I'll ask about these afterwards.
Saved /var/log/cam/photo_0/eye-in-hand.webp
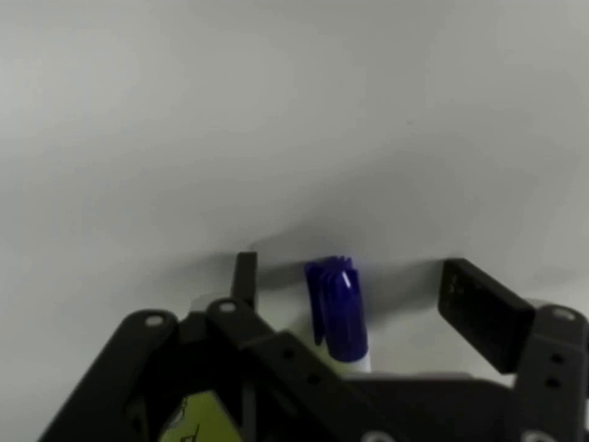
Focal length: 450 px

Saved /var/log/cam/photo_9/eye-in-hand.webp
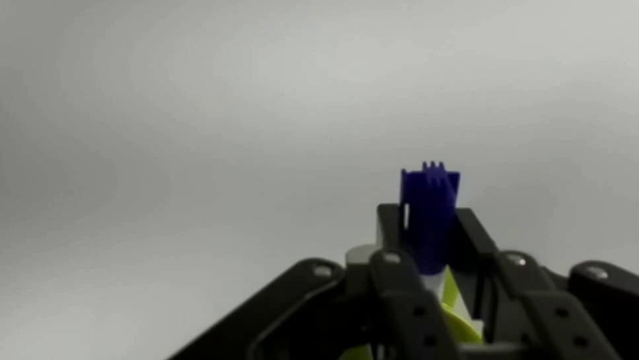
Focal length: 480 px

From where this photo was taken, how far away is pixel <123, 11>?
Estimated at 13.6 inches.
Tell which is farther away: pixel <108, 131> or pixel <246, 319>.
Pixel <108, 131> sits farther back.
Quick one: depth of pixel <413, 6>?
Its depth is about 13.2 inches.
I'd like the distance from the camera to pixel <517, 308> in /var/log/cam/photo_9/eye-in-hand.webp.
It's about 4.1 inches away.
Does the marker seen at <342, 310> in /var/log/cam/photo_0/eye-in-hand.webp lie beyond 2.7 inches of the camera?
yes
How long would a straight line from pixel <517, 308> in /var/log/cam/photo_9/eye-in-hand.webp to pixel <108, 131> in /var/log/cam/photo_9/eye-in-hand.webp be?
approx 12.1 inches
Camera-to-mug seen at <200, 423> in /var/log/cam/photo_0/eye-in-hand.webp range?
6.6 inches from the camera.
